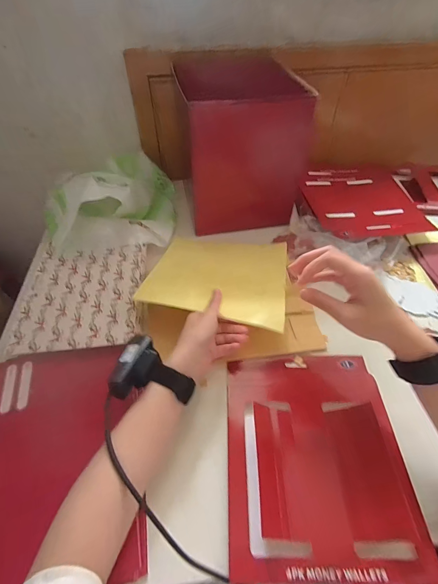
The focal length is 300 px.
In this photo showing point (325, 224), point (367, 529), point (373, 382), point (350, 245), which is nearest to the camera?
point (367, 529)

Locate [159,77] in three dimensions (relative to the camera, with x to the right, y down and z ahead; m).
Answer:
(-0.120, -0.434, 0.599)

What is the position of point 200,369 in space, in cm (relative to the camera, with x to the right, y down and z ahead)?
(-2.2, 9.5, 36.4)

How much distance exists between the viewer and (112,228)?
559mm

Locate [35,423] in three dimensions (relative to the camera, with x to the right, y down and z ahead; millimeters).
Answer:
(-233, 167, 375)

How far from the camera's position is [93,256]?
52.6cm

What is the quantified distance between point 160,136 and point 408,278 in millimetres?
592

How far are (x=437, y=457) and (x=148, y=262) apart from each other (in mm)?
488

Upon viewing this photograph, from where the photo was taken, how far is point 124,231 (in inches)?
22.07

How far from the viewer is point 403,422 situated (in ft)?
1.157

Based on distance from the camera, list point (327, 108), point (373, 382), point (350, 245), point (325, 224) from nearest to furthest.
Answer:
point (373, 382)
point (350, 245)
point (325, 224)
point (327, 108)

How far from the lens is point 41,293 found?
0.471 m

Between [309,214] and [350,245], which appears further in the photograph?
[309,214]

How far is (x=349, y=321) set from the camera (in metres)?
0.296

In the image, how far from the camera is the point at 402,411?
0.359 meters

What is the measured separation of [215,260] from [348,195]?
0.347 meters

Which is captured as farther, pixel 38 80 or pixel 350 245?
pixel 38 80

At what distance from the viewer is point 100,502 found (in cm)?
25.6

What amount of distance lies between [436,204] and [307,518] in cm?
68.1

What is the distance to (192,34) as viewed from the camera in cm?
56.7

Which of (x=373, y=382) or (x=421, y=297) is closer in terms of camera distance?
(x=373, y=382)

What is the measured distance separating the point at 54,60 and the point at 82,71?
0.048m

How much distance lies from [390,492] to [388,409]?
99 mm
